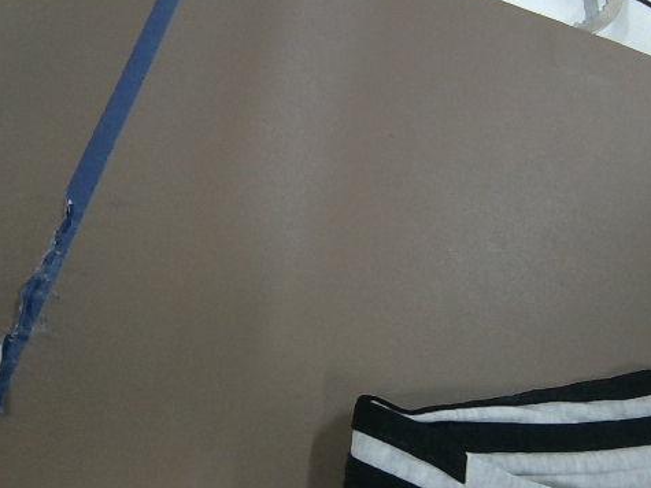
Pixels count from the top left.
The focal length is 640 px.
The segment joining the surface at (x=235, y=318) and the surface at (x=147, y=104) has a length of 10.7cm.
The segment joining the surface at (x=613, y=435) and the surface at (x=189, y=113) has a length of 23.2cm.
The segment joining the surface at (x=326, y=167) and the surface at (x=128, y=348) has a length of 11.9cm.
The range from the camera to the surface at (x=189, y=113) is 29.0cm.
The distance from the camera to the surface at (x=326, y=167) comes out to 29.4cm.
